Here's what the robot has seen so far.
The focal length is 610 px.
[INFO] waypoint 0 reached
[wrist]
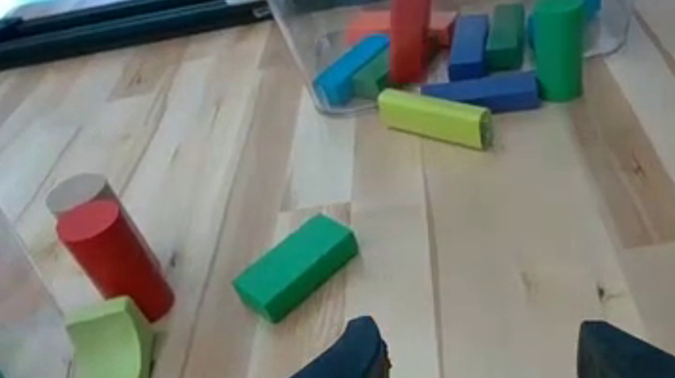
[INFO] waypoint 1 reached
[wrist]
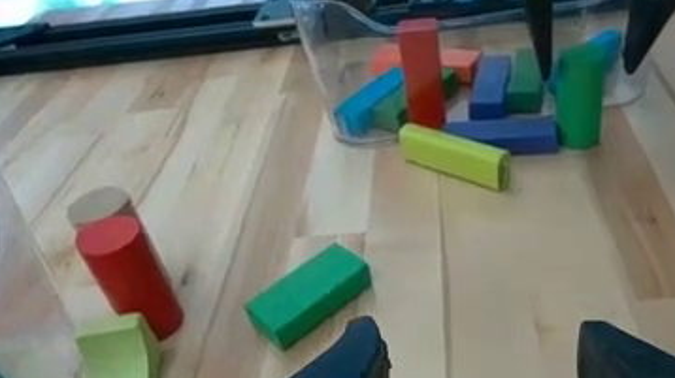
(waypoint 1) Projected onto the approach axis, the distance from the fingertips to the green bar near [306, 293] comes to 183 mm.
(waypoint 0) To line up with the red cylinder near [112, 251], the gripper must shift left.
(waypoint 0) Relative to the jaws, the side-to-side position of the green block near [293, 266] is 77 mm left.
